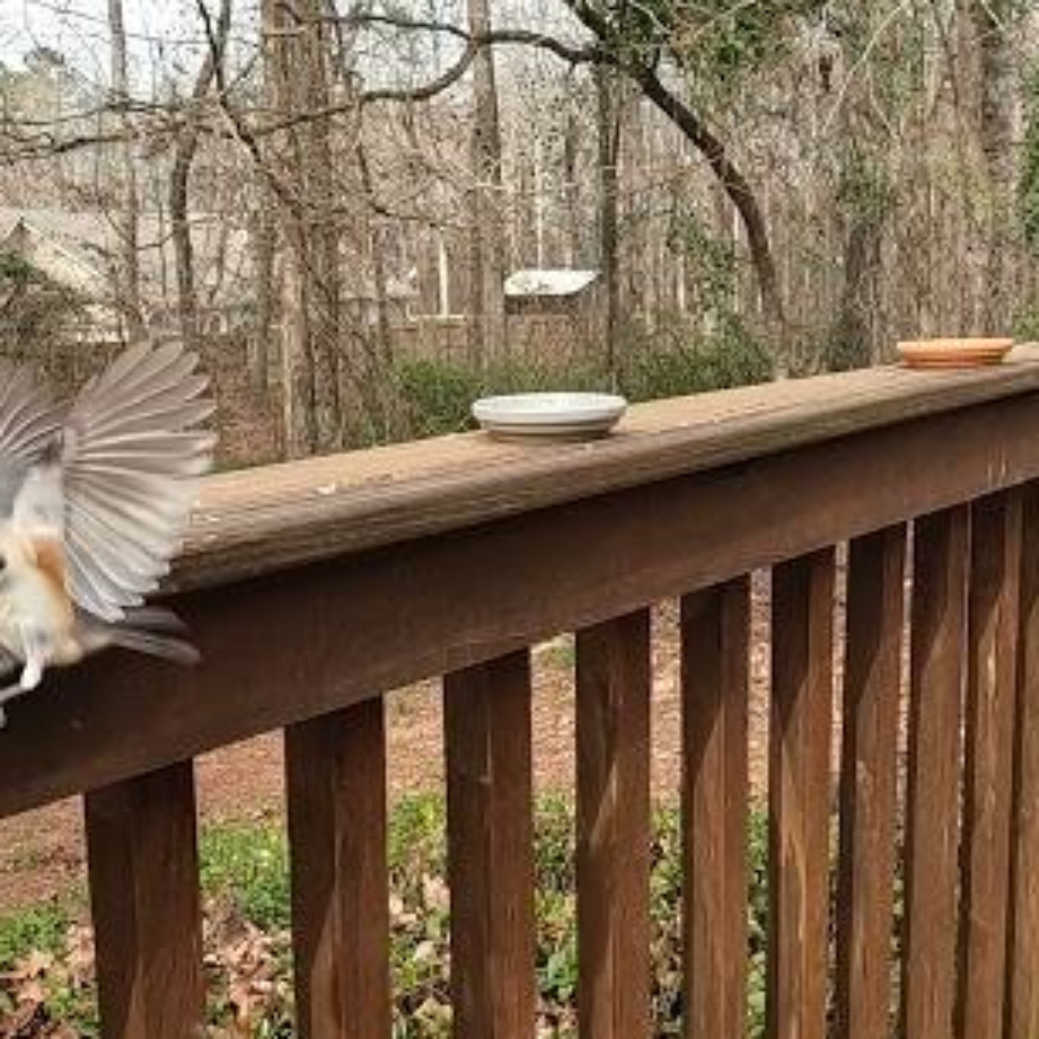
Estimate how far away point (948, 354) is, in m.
1.704
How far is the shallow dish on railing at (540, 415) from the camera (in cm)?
117.7
